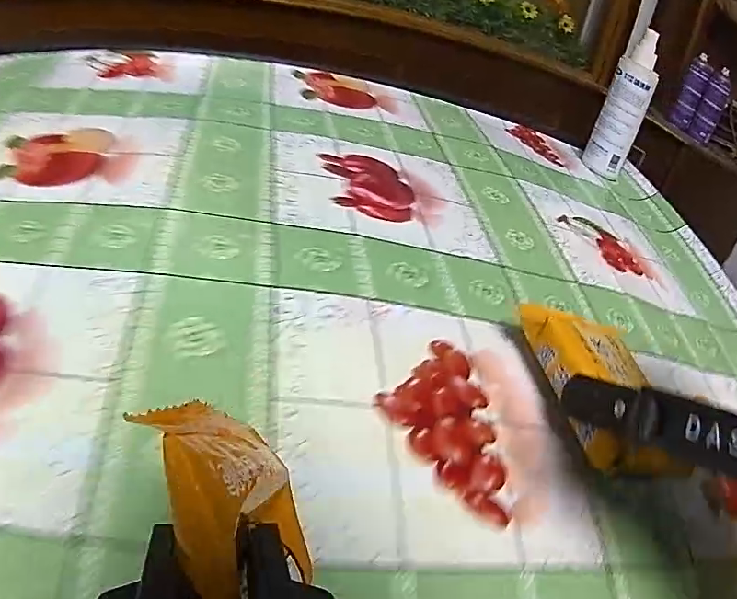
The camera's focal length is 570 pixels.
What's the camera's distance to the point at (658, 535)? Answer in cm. roughly 21.9 centimetres
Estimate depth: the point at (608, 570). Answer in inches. roughly 7.8 inches
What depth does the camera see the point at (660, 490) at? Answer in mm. roughly 241 millimetres
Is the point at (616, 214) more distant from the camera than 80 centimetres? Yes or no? no
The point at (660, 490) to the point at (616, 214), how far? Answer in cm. roughly 31.6 centimetres
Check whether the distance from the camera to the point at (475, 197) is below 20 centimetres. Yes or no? no
